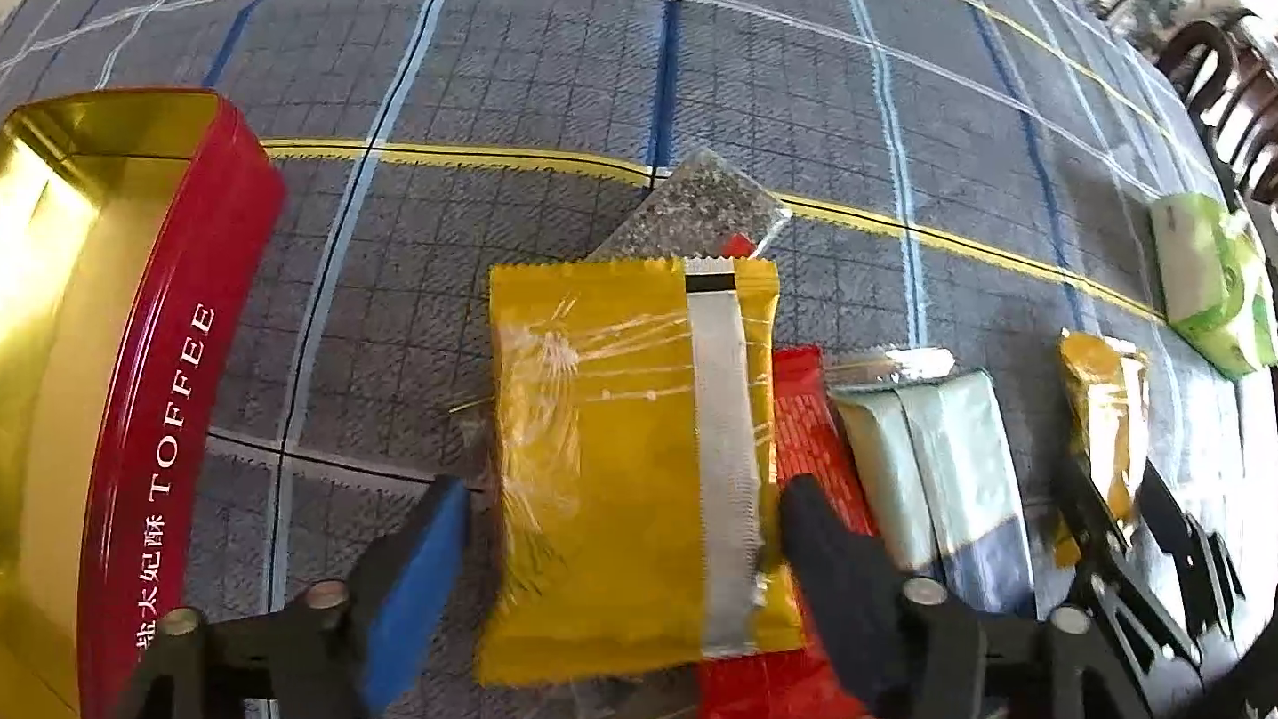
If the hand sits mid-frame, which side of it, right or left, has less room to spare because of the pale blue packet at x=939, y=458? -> Right
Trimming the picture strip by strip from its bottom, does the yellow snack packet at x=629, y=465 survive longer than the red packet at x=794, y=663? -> Yes
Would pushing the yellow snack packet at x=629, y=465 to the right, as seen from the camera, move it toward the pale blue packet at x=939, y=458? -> Yes
